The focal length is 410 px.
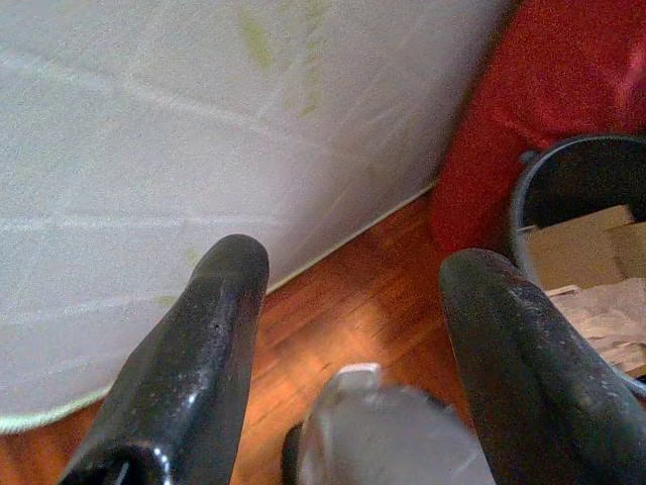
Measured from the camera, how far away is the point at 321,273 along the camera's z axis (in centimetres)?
65.5

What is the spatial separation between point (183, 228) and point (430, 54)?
308mm

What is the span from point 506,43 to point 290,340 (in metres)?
0.477

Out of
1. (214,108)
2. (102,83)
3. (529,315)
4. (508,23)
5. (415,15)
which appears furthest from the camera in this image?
(508,23)

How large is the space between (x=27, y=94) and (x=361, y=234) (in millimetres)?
534

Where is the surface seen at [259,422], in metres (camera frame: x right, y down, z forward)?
(-0.087, 0.247, 0.558)

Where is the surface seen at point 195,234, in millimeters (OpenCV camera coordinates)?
(-130, -9, 414)

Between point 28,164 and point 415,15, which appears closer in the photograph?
point 28,164

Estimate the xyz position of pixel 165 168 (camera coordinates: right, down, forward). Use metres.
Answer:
(-0.122, -0.058, 0.314)

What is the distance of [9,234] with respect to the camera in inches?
10.98

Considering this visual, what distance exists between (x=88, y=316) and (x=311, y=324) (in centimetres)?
30.8

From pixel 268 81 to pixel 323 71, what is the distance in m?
0.054

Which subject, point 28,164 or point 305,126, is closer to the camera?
point 28,164

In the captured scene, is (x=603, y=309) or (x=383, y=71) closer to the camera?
(x=383, y=71)

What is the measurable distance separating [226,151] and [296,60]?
93mm

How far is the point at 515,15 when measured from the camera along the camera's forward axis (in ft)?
1.412

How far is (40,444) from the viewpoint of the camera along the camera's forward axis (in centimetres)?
51.3

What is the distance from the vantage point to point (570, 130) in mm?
465

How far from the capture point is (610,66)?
0.399 meters

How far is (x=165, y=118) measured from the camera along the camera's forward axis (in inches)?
10.88

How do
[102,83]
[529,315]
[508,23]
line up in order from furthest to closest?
[508,23], [102,83], [529,315]

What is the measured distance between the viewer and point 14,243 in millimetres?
287

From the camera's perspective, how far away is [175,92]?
265 mm
